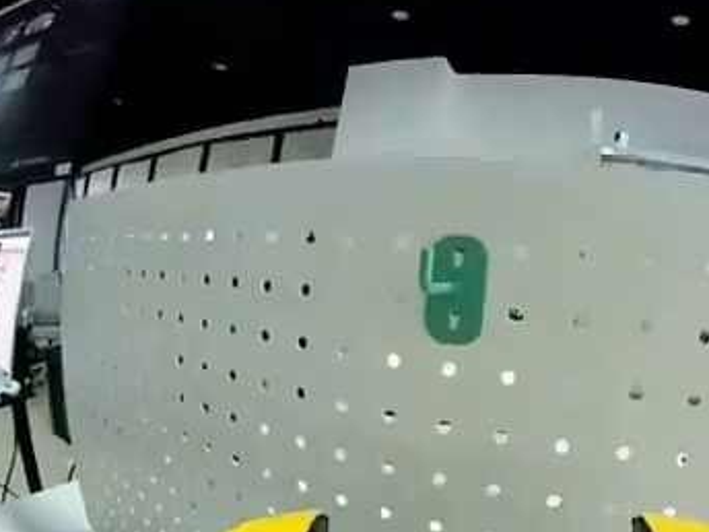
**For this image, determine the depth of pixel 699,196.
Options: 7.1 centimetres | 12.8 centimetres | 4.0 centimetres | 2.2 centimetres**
12.8 centimetres

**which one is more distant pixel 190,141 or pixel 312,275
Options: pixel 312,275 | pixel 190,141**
pixel 190,141

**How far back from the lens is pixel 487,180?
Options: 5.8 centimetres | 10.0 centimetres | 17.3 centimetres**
17.3 centimetres

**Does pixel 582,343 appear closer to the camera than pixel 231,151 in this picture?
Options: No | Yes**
Yes

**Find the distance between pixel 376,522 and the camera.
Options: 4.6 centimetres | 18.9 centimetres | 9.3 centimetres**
18.9 centimetres

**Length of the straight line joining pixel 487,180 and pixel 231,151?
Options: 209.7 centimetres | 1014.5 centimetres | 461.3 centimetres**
461.3 centimetres

